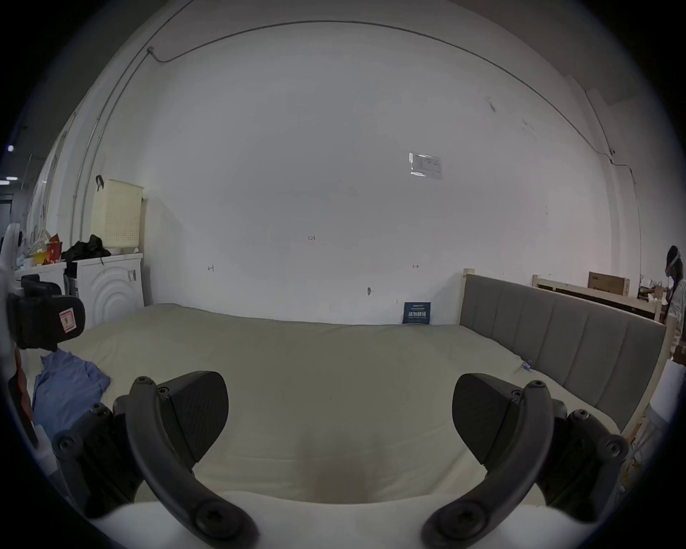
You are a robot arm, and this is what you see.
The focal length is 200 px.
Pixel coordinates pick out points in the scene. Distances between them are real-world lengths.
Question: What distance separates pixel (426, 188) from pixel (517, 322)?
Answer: Somewhere around 0.891 m.

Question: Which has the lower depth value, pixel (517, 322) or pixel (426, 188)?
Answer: The nearer one is pixel (517, 322).

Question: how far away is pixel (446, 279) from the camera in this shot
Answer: Its depth is about 1.158 m.

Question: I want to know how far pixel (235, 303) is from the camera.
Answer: 1.113 m.

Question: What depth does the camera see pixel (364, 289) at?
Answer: About 1.140 m.

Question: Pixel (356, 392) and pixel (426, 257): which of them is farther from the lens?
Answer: Pixel (426, 257) is deeper.

